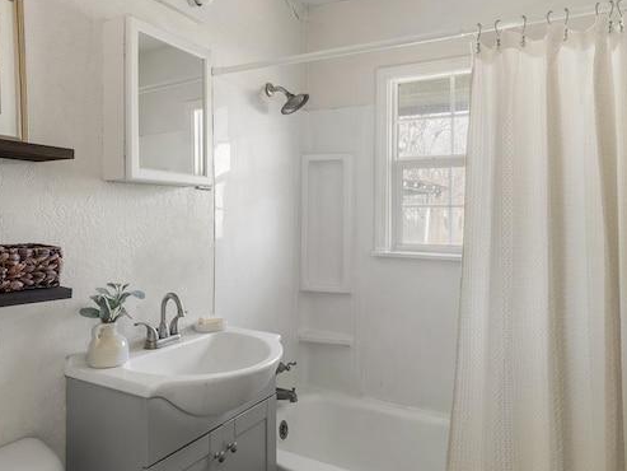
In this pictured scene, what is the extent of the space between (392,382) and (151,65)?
6.65 ft

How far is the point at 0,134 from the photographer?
1.18 metres

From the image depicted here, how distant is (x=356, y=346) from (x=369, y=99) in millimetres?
1413

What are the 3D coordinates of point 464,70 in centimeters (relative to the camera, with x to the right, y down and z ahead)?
(78, -86, 249)

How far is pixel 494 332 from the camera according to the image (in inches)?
63.2

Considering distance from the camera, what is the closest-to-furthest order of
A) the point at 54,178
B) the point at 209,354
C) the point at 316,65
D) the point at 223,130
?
the point at 54,178
the point at 209,354
the point at 223,130
the point at 316,65

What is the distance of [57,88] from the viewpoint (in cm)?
136

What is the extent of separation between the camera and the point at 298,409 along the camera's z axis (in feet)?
8.41

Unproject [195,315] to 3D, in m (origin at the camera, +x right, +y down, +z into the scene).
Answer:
(-0.51, 0.34, 1.98)

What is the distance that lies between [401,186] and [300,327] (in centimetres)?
102

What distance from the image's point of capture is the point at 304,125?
2.84 meters

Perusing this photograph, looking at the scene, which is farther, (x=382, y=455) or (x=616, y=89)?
(x=382, y=455)

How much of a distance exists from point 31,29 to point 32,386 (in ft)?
3.36

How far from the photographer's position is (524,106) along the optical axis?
1.61 metres

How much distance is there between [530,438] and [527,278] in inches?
19.8

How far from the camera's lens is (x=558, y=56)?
1.59 metres

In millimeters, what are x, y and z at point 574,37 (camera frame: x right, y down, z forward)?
(842, -643, 1579)

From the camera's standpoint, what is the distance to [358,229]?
2.74 meters

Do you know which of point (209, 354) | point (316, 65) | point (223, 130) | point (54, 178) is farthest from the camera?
point (316, 65)

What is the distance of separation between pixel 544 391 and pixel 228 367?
3.45ft

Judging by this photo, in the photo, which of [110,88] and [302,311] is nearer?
[110,88]

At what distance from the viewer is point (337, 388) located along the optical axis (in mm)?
2787

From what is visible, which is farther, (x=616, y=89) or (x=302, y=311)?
(x=302, y=311)
